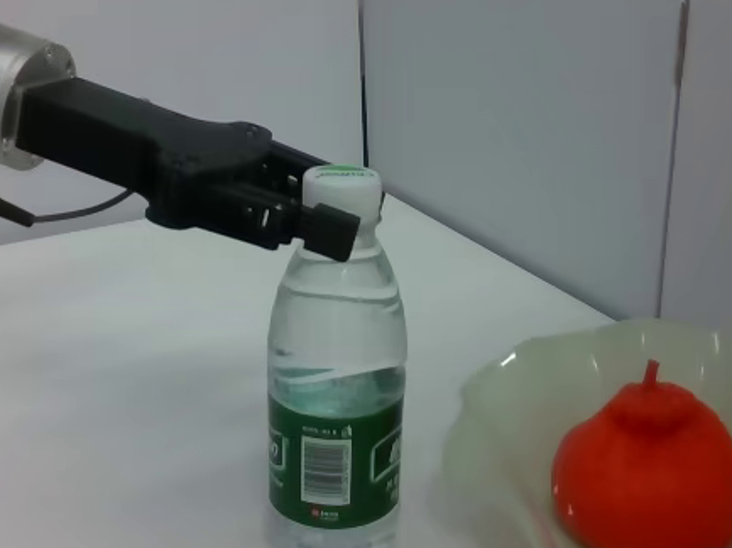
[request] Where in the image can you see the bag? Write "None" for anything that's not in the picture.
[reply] None
[request] depth of the bottle
No need to be exact. Write "None" for anything that's not in the picture.
[reply] around 43 centimetres
